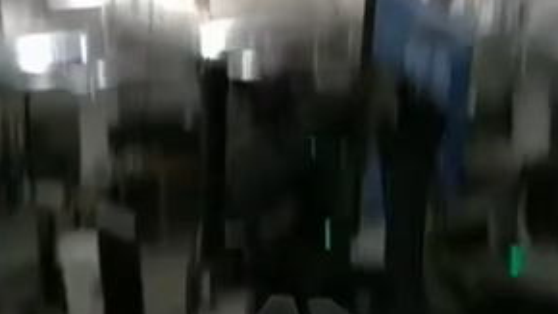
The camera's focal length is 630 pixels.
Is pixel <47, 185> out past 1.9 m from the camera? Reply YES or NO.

YES.

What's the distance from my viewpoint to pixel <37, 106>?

Roughly 4.64 m.

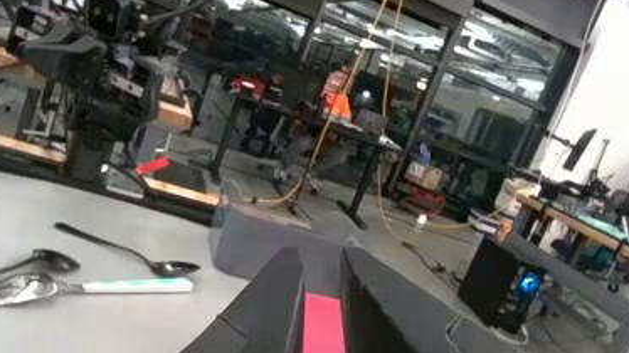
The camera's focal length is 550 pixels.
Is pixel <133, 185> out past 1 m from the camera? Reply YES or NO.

NO.

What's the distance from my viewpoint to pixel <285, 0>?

Roughly 4.47 m.

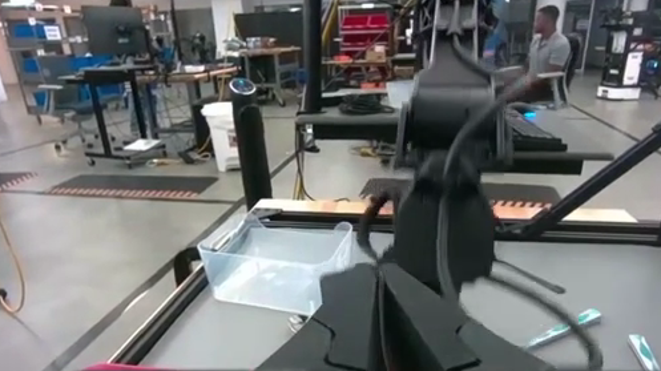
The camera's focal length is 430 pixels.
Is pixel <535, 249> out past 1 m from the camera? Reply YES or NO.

NO.

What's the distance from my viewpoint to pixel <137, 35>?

Roughly 4.22 m.

